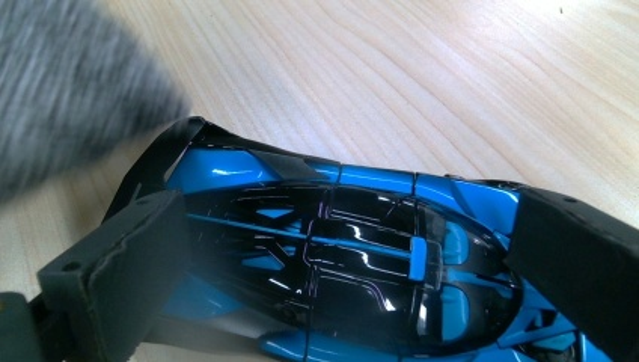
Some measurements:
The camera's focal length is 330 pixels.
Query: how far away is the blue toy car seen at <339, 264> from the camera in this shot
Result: roughly 8.6 cm
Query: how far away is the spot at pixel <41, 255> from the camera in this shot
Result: roughly 12.5 cm
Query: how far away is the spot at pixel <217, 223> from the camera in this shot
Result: roughly 9.5 cm
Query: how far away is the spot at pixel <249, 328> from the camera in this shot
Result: roughly 8.5 cm
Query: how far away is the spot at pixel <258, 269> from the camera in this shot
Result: roughly 8.9 cm
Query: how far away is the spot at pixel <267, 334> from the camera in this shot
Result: roughly 8.5 cm
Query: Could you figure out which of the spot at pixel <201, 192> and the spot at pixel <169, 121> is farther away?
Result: the spot at pixel <169, 121>
